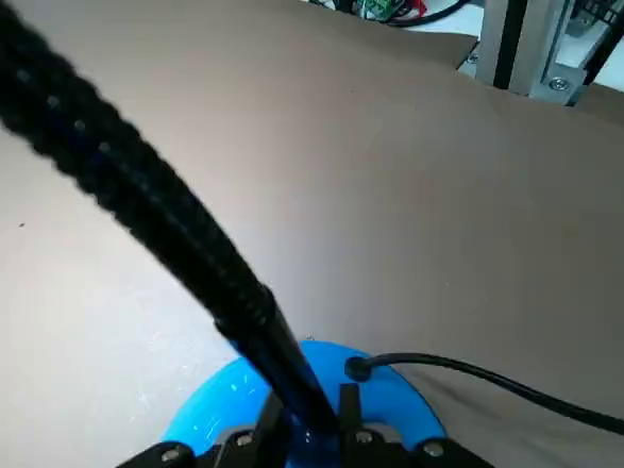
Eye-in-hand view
Q1. how much do i slide the jaws over and up or down so they're lined up on the stem at pixel (174, 229)
Tell me briefly.
A1. Approximately 1.4 cm to the left and 7.0 cm up.

